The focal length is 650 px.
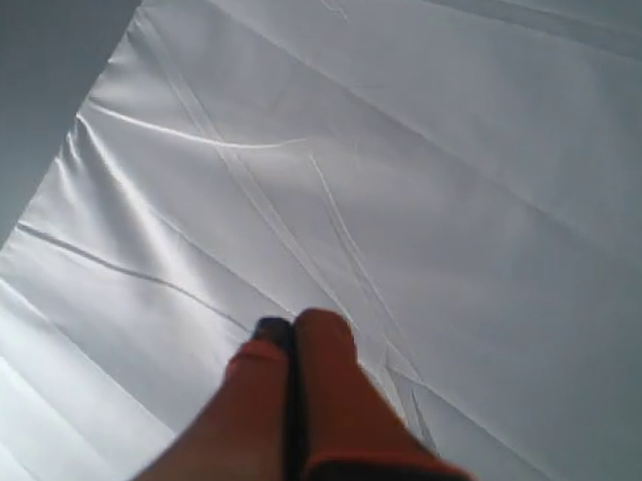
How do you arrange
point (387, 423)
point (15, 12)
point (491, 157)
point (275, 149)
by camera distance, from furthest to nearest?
point (15, 12), point (275, 149), point (491, 157), point (387, 423)

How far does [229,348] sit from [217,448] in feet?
2.42

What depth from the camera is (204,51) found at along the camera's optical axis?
0.82 m

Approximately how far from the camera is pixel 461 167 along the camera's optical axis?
71.4 centimetres

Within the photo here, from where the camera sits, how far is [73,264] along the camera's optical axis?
0.87 m

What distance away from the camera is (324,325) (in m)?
0.11

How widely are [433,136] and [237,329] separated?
0.33 meters

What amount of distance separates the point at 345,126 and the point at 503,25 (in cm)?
20.3

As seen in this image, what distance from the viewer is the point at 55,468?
881 millimetres

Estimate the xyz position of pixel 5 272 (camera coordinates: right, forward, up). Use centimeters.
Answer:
(-44.2, 90.8, -4.5)

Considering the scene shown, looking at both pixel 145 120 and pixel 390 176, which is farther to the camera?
pixel 145 120

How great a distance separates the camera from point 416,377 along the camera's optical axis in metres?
0.76

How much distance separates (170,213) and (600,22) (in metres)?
0.54

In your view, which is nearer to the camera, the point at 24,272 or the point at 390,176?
the point at 390,176

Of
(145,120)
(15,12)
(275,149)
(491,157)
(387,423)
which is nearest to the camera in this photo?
(387,423)

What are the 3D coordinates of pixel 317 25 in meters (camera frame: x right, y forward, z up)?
(-0.004, 0.763, 0.258)

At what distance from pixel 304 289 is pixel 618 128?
38.2cm

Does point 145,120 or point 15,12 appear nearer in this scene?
point 145,120

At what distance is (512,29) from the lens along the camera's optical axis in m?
0.69

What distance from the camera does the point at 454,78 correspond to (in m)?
0.71

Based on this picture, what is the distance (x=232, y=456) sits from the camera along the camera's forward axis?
7.4 centimetres

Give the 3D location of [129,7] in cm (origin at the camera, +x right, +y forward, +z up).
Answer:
(-26.6, 87.7, 32.5)

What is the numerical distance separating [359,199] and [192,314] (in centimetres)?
25.6
